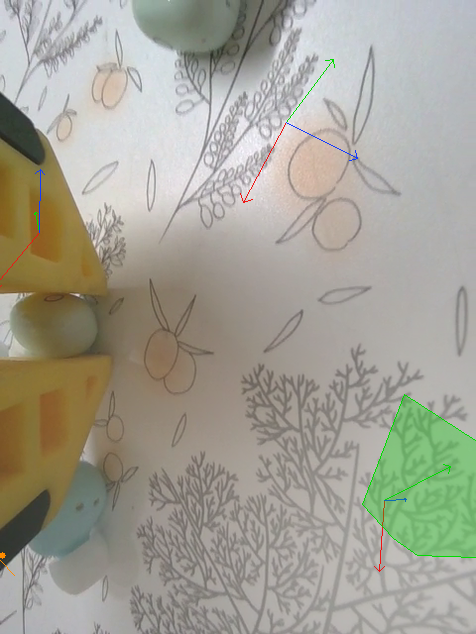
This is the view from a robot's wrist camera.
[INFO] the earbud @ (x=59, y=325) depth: 3.3 inches
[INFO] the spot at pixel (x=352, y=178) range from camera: 2.4 inches
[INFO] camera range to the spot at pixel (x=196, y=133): 3.1 inches
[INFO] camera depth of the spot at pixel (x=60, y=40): 4.2 inches
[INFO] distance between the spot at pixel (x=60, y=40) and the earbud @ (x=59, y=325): 3.2 inches
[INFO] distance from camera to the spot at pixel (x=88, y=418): 3.1 inches
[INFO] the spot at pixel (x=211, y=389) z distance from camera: 2.9 inches
